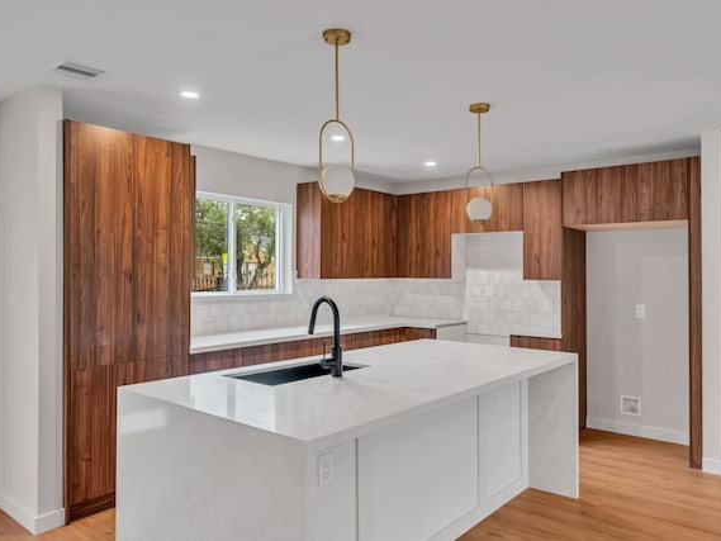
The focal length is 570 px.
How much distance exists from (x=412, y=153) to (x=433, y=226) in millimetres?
1287

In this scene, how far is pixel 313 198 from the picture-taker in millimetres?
5276

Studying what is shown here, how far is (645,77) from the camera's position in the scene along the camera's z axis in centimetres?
290

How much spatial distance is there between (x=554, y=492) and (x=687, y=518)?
746 mm

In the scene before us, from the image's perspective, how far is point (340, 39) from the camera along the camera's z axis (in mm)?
2406

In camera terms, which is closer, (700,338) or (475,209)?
(475,209)

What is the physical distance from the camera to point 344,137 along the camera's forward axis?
417 centimetres

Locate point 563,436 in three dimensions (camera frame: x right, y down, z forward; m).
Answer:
(1.29, 1.05, 3.62)

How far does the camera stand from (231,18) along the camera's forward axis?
2.25 meters

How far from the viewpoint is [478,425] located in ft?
10.3

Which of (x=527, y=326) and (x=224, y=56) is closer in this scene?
(x=224, y=56)

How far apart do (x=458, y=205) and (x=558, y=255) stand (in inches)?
46.3

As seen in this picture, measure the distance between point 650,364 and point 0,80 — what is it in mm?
5193

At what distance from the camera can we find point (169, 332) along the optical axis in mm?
3678

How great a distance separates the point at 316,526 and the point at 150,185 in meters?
2.46

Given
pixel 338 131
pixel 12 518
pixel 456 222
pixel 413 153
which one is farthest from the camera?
pixel 456 222

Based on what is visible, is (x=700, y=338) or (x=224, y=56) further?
(x=700, y=338)

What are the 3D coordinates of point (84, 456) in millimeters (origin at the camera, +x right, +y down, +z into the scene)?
(-1577, 1063, 3297)

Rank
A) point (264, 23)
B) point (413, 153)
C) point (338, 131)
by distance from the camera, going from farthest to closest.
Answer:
point (413, 153), point (338, 131), point (264, 23)

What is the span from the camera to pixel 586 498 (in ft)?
11.9

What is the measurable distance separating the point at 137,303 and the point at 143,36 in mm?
1668

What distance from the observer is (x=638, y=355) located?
507cm

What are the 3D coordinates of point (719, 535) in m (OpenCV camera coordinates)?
(1.95, 1.44, 3.09)
